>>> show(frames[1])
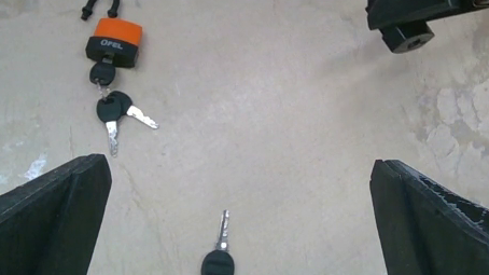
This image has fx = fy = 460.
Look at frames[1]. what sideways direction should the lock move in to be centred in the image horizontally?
Right
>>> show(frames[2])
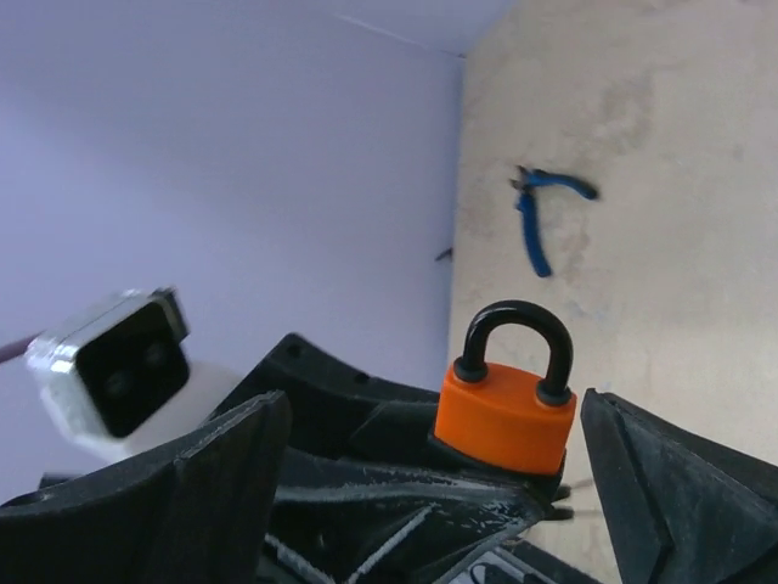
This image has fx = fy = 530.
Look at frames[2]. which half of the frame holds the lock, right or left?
Right
